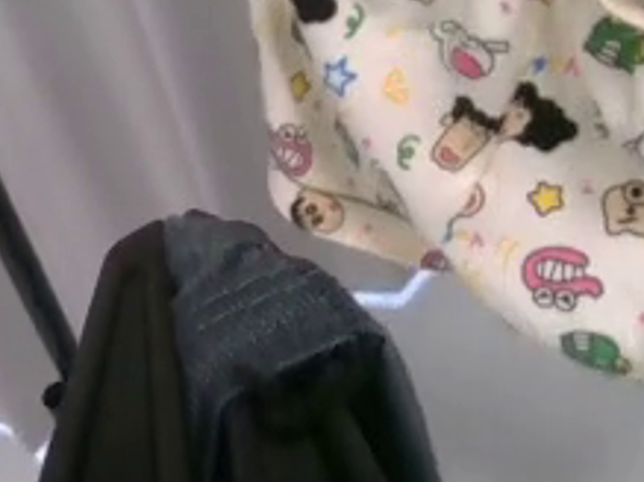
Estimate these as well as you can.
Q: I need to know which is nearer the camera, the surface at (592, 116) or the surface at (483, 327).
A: The surface at (592, 116)
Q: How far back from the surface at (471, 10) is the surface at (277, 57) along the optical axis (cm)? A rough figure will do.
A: About 9 cm
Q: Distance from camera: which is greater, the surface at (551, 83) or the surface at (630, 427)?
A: The surface at (630, 427)
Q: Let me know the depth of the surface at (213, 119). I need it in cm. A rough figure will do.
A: About 133 cm
